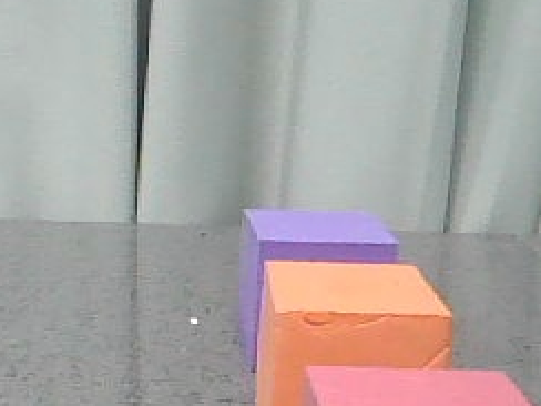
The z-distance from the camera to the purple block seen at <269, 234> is forty-seven centimetres.
